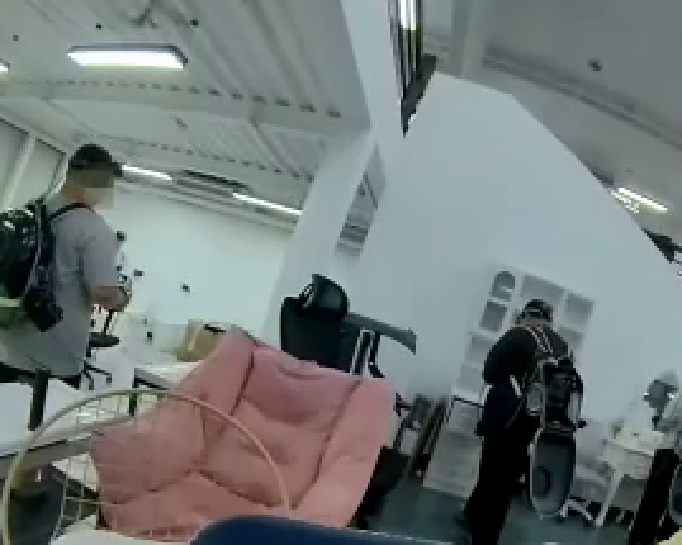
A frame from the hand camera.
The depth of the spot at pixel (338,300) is 1.85m.
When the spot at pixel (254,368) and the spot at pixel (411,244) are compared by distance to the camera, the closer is the spot at pixel (254,368).
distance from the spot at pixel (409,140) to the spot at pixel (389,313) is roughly 1.72m
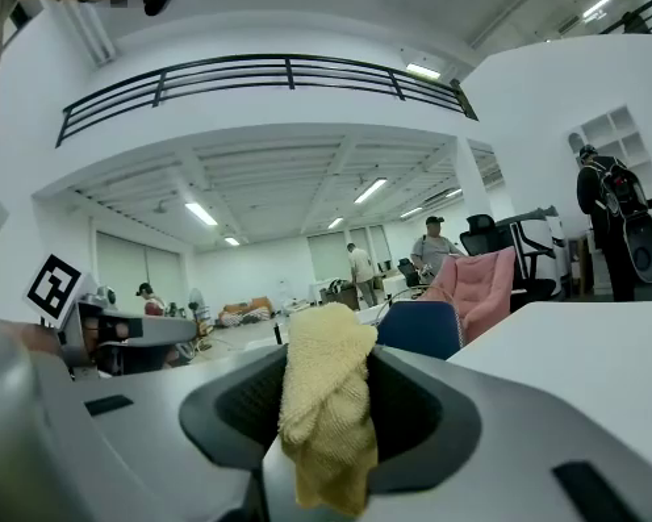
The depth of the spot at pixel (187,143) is 1.45m.
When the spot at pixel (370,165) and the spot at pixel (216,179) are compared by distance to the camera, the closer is the spot at pixel (216,179).
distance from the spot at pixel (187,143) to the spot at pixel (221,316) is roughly 5.60m
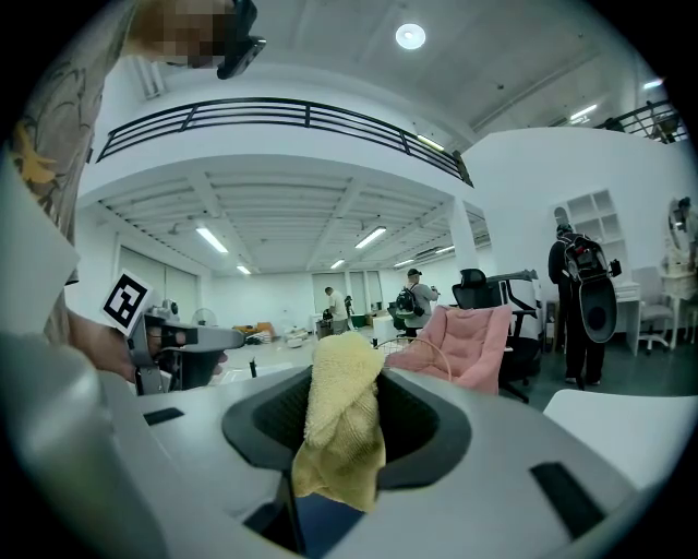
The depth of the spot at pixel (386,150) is 1.69m.
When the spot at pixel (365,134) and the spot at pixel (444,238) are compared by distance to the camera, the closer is the spot at pixel (365,134).
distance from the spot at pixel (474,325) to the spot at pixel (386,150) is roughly 2.12m
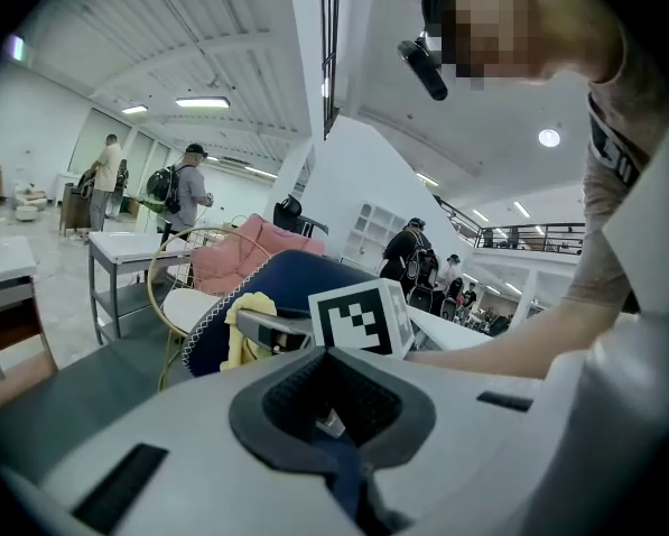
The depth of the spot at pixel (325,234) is 2.17m.
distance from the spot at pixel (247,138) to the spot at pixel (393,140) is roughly 6.04m
